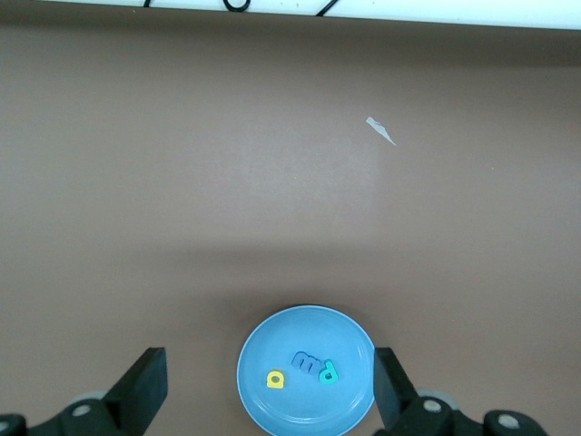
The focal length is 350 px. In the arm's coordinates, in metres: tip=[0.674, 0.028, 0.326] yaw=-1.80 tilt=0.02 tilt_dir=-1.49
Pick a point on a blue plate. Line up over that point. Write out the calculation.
Blue plate: pixel (305, 362)
Where the gripper would land: (282, 246)
Gap right in the picture ≈ 0.029 m
Gap up in the picture ≈ -0.166 m
Picture right, in the arm's axes = (cos(yaw), sin(yaw)) = (cos(-1.80), sin(-1.80)) = (-0.227, -0.974)
Picture up, in the arm's axes = (-sin(yaw), cos(yaw)) = (0.974, -0.227)
Move = gap right · picture right + gap up · picture up = 0.029 · (-0.227, -0.974) + (-0.166) · (0.974, -0.227) = (-0.168, 0.009) m
Goal = tip + move = (0.674, 0.028) + (-0.168, 0.009) = (0.506, 0.037) m
Distance to move = √((-0.168)² + 0.009²) = 0.168 m
Lined up before moving (within 0.02 m)? 0.168 ≥ 0.02, so no
